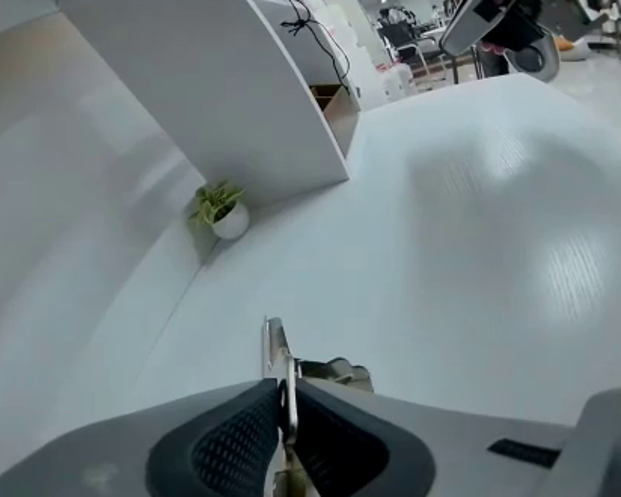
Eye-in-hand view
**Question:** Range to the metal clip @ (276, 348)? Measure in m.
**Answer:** 0.165 meters

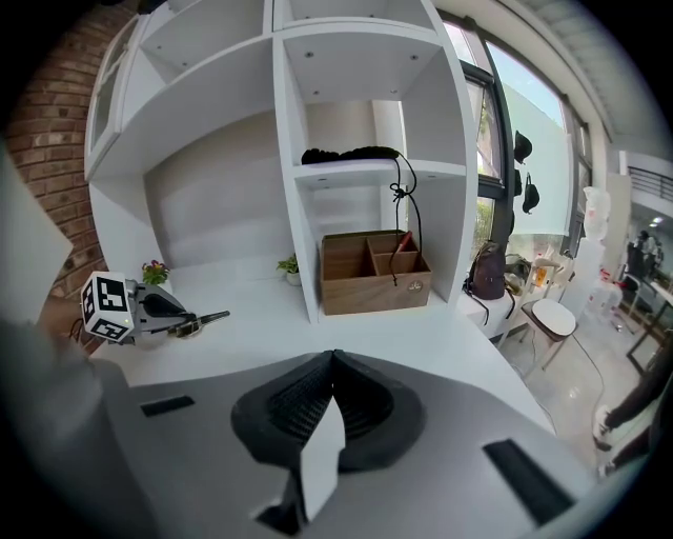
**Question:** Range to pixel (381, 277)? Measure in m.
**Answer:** 0.248 meters

